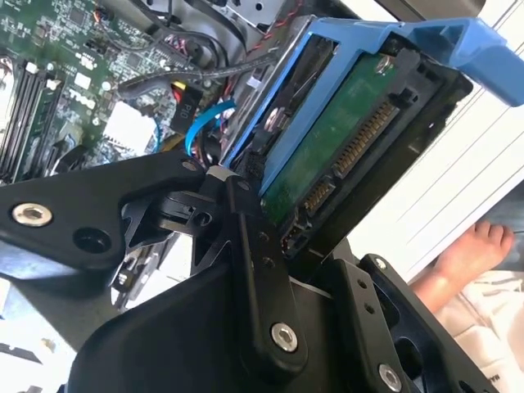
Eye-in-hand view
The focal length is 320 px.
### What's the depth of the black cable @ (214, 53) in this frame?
12.3 inches

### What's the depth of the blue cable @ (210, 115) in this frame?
9.8 inches

